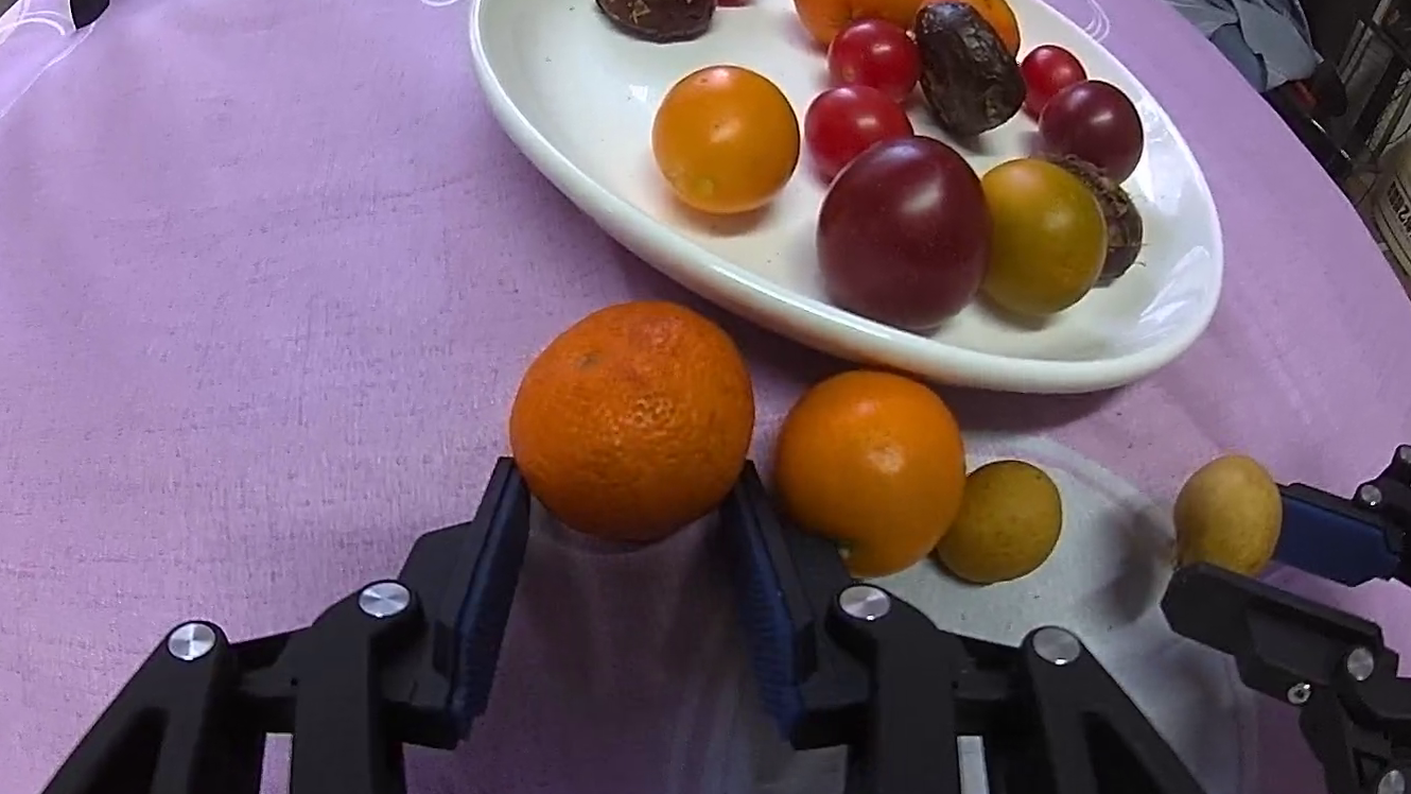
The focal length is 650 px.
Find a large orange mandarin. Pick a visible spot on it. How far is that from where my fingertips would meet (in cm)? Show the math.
Where the fingertips would meet: at (623, 488), depth ≈ 13.1 cm
Large orange mandarin: at (631, 416), depth ≈ 9.9 cm
Ahead = object depth − fingertip depth = 9.9 − 13.1 = -3.2 cm
Right of the fingertips ≈ 0.1 cm
Down from the fingertips ≈ -2.0 cm
Distance = √(ahead² + right² + down²) = √((-3.2)² + 0.1² + (-2.0)²) = 3.8 cm
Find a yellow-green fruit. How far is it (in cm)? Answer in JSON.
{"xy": [998, 522], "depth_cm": 10.5}
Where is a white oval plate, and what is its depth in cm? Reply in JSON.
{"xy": [571, 97], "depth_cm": 18.6}
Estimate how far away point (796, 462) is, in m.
0.106
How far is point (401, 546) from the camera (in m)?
0.117
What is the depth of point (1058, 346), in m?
0.140
